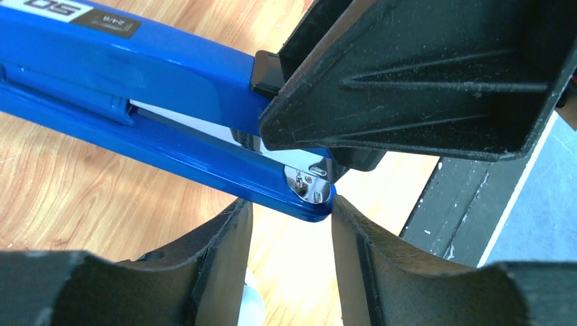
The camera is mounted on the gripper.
Q1. Compute the depth of the spot at pixel x=458, y=129 in camera coordinates. Report lengths in millimeters.
A1. about 90 mm

Q2. Which of these two is further from the camera: the spot at pixel x=483, y=196, the spot at pixel x=549, y=17?
A2. the spot at pixel x=483, y=196

Q3. What's the length of the vector from the spot at pixel x=549, y=17 to the spot at pixel x=458, y=129? Report lengths in millimeters.
A3. about 34 mm

Q4. how far away is the spot at pixel x=111, y=24 from the camera in this shot
Report lengths in millimeters.
A4. about 91 mm

Q5. Give the range difference of the spot at pixel x=267, y=299 relative to the spot at pixel x=86, y=81. Report lengths in millimeters.
A5. about 165 mm

Q6. Estimate how far from the lens the spot at pixel x=460, y=74 is. Report lengths in millimeters.
A6. about 76 mm

Q7. The spot at pixel x=267, y=299 to the spot at pixel x=86, y=81, how far? Report lengths in millimeters.
A7. about 223 mm

